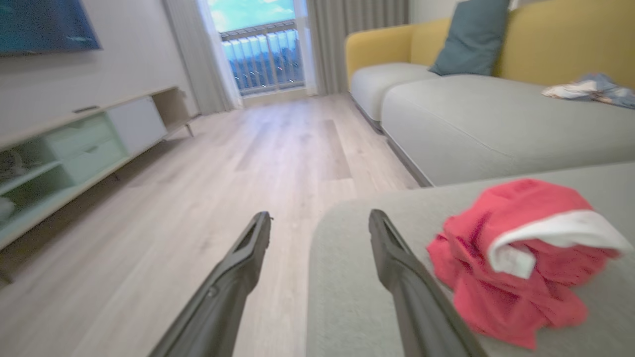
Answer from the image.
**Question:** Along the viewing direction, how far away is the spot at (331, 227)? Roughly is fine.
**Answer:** 42cm

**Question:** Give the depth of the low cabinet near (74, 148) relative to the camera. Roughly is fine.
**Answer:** 128cm

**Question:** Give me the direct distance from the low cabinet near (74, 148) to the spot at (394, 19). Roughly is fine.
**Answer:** 360cm

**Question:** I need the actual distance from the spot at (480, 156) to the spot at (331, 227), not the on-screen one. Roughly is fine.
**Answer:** 48cm

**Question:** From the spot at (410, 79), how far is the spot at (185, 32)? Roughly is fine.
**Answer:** 299cm

